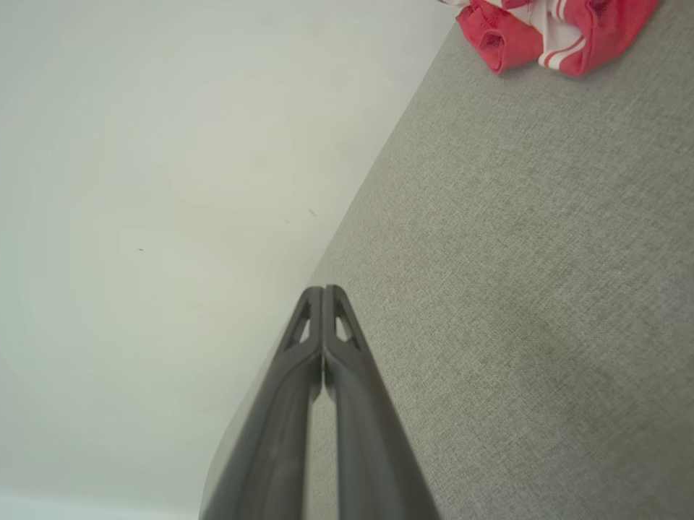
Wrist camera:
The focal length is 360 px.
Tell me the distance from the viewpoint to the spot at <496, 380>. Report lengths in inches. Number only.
6.8
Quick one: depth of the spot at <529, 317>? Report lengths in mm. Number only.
172
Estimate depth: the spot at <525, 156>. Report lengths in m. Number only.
0.219
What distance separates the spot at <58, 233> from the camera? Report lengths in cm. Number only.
51.2
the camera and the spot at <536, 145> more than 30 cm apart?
no
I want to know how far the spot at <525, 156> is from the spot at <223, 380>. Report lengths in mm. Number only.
688
